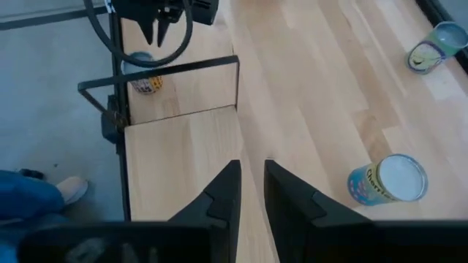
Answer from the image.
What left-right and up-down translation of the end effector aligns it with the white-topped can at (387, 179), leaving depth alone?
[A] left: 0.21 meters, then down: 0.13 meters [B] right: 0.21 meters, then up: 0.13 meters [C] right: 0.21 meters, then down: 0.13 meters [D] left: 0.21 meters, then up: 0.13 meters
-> [C]
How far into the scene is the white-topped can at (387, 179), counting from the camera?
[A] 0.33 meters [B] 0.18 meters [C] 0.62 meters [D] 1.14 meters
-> [A]
